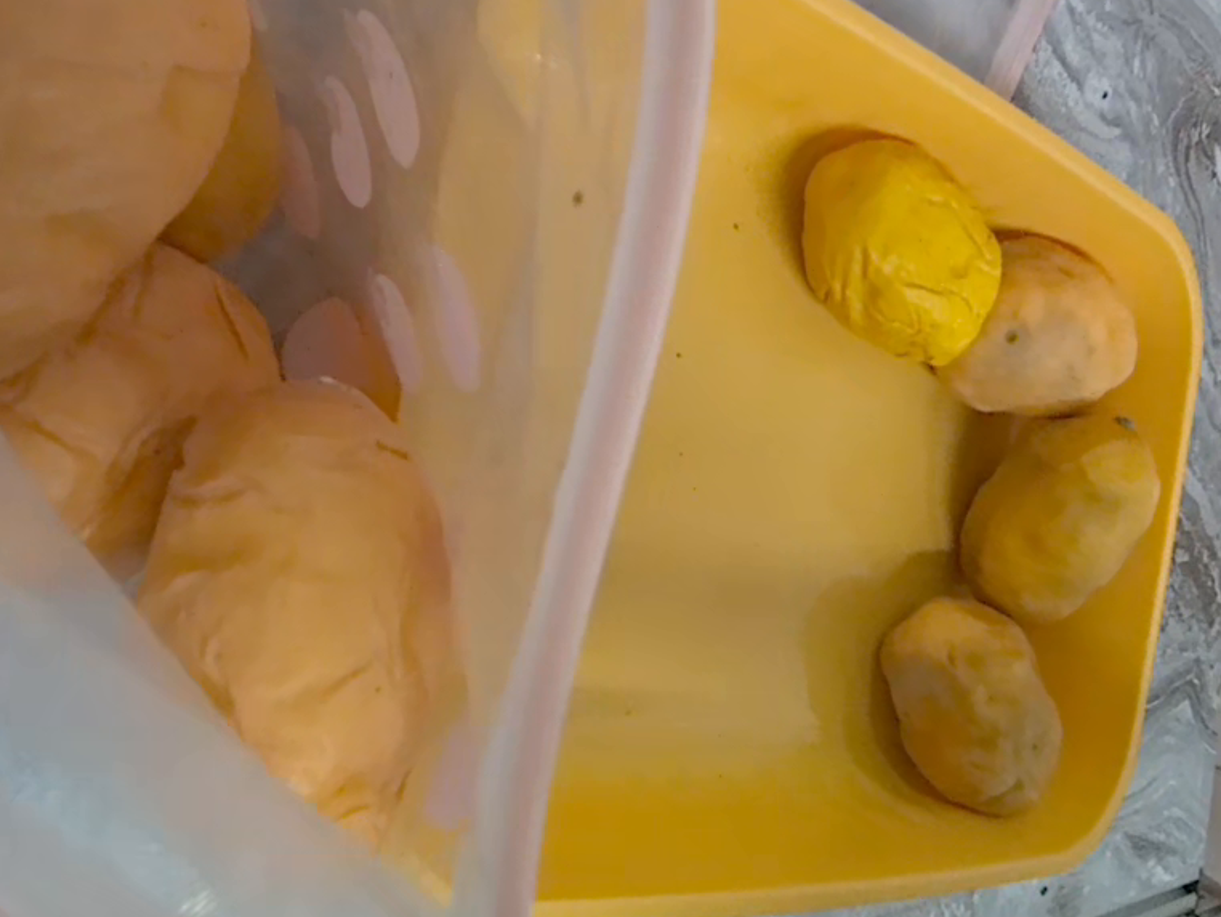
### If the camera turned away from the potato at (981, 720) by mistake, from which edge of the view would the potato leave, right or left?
right

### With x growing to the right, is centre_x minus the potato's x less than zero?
yes

